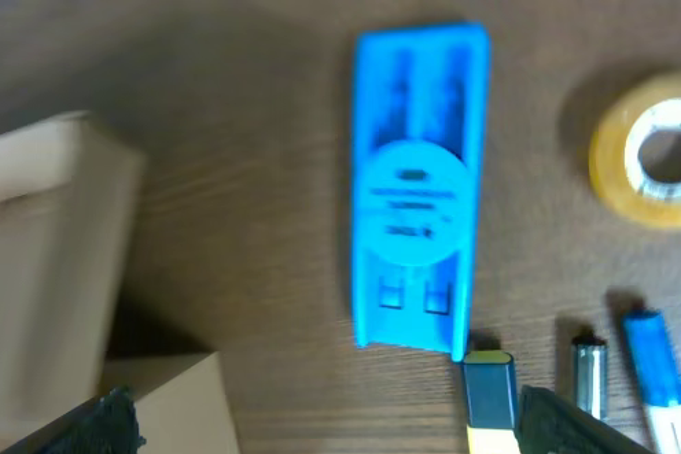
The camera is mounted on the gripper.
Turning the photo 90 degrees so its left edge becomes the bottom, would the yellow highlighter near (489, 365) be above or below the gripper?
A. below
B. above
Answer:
B. above
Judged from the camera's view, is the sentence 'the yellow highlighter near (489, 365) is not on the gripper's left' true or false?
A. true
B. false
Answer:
A. true
